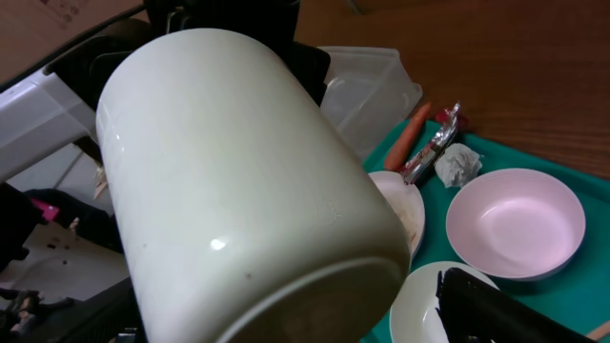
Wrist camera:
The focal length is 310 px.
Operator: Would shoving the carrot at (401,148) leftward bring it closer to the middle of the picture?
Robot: yes
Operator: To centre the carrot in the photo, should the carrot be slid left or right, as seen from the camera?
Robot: left
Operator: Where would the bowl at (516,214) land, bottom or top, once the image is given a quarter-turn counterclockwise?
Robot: top
